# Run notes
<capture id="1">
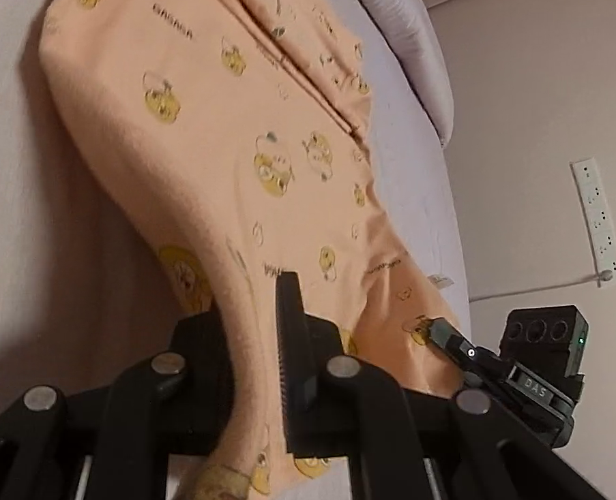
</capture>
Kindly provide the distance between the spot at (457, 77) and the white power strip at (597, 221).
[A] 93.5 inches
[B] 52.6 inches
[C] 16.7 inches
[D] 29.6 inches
D
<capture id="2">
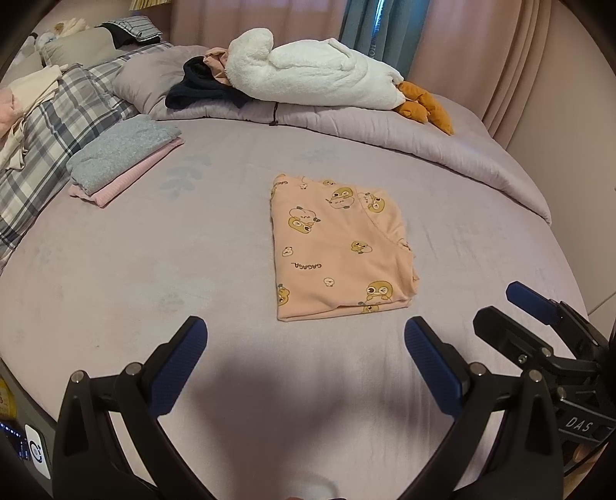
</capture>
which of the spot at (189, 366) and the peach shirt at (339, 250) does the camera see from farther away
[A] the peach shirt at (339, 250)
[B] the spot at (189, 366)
A
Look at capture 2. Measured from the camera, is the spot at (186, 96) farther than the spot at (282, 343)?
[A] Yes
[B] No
A
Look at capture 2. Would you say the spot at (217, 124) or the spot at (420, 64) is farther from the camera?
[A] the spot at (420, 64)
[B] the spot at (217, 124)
A
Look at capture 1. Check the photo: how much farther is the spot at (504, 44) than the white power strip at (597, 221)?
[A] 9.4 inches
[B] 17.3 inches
A
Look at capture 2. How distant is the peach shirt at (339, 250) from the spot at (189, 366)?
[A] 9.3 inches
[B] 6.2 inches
A
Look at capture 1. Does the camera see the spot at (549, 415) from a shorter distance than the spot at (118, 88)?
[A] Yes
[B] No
B
